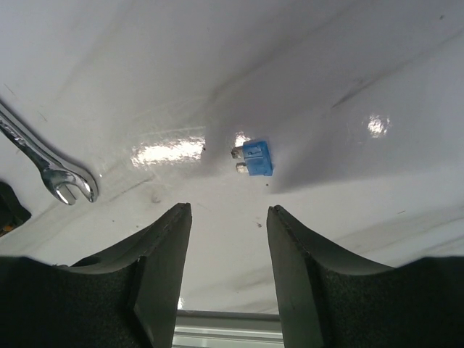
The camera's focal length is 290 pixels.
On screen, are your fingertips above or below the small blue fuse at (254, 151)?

In the camera image, the fingertips are below the small blue fuse at (254, 151).

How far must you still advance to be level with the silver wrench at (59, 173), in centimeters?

About 3.1 centimeters.

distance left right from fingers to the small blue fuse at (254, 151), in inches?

0.6 inches to the right, approximately.

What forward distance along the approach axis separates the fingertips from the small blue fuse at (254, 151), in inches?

Roughly 0.8 inches.

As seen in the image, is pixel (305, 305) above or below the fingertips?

Pixel (305, 305) appears below the fingertips in the image.

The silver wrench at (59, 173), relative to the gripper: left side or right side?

It's left for the silver wrench at (59, 173).

